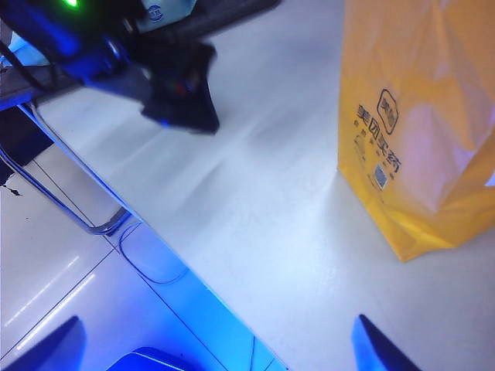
Question: Checking alignment with the bag at <422, 124>: does the arm go left or right? Reply in plain English.
Answer: With respect to the fingers, the bag at <422, 124> is located on the right.

Question: How much more must the gripper move forward for its fingers to be level with the bag at <422, 124>? Reply in plain English.
Answer: Projected onto the approach axis, the distance from the fingertips to the bag at <422, 124> comes to 85 mm.

Question: What vertical jog, in the gripper's frame, puts the fingertips in line with the bag at <422, 124>? Reply in plain English.
Answer: In the tool frame, the up-or-down offset from the tool line to the bag at <422, 124> is 24 mm up.

